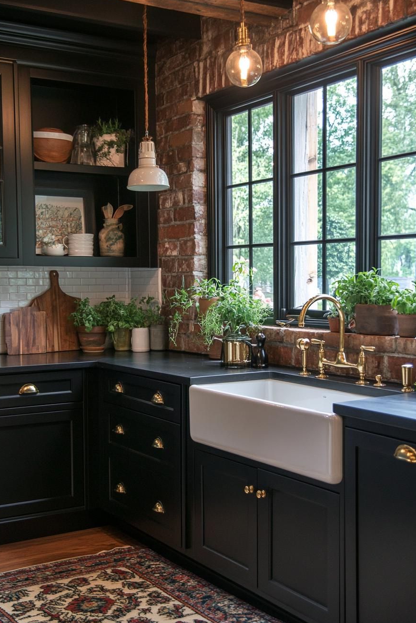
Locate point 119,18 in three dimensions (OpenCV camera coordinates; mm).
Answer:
(-470, -1555, 3744)

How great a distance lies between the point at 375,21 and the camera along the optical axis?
2.91 metres

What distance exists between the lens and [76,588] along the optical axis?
3039mm

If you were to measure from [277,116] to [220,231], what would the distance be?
78 centimetres

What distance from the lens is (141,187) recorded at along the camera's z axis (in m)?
3.54

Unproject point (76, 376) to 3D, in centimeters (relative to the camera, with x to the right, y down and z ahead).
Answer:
(-70, 35, 378)

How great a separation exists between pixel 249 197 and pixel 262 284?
50 cm

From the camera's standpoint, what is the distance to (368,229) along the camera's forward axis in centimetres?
313

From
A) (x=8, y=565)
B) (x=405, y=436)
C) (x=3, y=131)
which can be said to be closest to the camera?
(x=405, y=436)

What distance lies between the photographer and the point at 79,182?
4543 millimetres

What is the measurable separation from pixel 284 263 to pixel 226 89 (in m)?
1.03

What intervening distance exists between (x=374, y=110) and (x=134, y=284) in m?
2.17

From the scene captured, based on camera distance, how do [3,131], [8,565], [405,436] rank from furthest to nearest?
[3,131] → [8,565] → [405,436]

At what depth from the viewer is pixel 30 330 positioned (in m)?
4.28

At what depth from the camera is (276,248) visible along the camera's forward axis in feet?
12.0

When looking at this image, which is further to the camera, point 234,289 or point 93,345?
point 93,345

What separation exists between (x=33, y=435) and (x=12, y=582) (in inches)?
30.9

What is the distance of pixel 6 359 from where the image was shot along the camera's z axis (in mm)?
3963

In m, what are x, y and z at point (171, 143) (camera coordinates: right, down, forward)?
(-0.22, -1.02, 4.29)

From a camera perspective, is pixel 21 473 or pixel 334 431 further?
pixel 21 473

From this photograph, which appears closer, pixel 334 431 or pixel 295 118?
pixel 334 431

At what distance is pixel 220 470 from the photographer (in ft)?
9.52

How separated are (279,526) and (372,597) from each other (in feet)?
1.56
